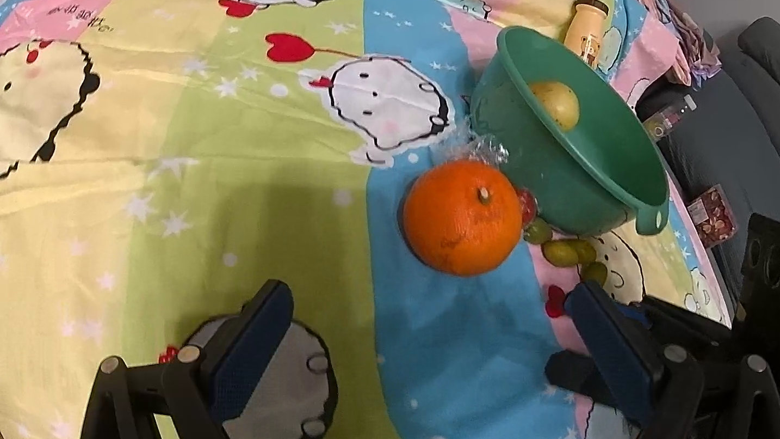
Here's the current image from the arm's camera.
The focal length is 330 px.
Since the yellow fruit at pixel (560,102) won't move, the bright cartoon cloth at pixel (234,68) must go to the right in the image to meet it.
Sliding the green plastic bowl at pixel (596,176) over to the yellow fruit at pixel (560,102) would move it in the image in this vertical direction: up.
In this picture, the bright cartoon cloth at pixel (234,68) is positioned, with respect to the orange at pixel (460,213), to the left.
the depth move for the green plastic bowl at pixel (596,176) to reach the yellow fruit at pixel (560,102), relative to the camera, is farther
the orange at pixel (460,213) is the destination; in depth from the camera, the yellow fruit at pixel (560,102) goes closer
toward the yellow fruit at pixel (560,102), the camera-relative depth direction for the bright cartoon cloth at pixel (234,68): farther
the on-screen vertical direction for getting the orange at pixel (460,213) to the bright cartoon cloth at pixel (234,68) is up
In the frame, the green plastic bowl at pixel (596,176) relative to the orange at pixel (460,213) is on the right.
